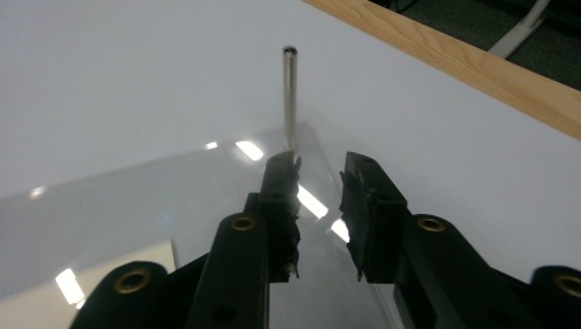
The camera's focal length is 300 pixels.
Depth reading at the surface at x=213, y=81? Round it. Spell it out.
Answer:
Twenty-one centimetres
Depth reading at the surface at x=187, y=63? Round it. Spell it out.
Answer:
Twenty-two centimetres
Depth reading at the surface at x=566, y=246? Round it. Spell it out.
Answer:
Fourteen centimetres
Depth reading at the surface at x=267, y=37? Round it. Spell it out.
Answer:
Twenty-four centimetres
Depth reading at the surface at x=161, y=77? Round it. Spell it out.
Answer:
Twenty-two centimetres
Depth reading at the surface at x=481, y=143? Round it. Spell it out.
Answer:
Eighteen centimetres
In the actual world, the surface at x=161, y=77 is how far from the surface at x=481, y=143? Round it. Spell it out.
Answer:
Twenty-two centimetres
